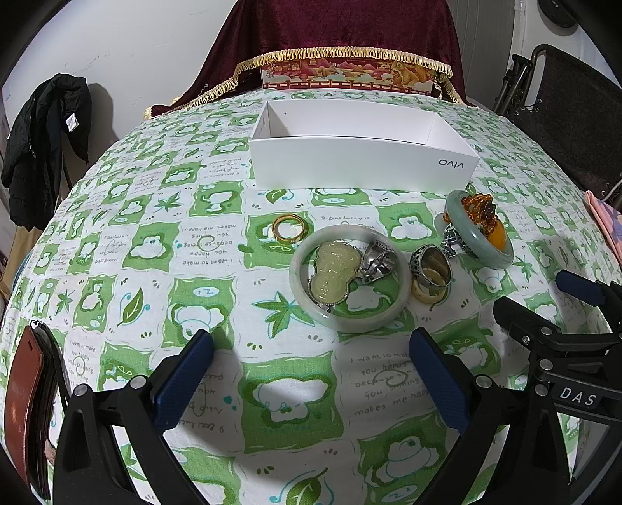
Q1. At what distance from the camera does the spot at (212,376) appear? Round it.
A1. The spot at (212,376) appears at a camera distance of 4 inches.

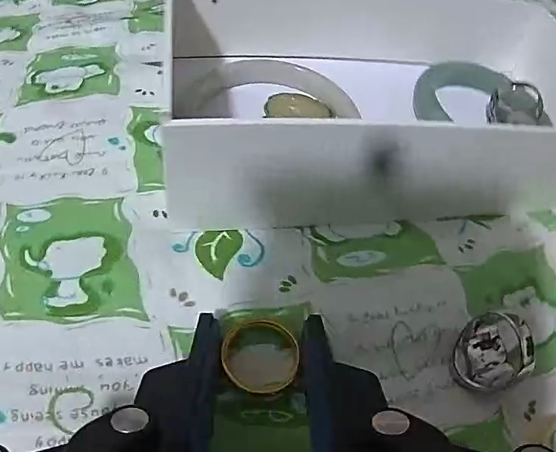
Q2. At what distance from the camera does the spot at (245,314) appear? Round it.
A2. The spot at (245,314) appears at a camera distance of 5 inches.

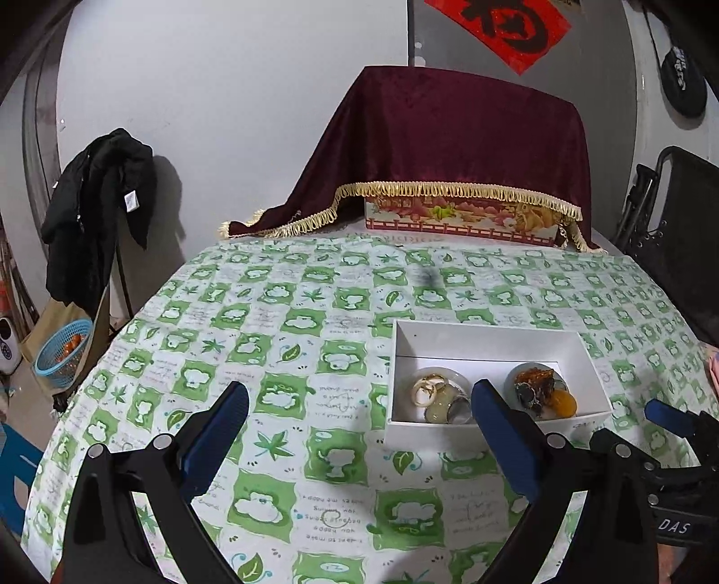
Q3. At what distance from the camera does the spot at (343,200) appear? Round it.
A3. The spot at (343,200) appears at a camera distance of 20 inches.

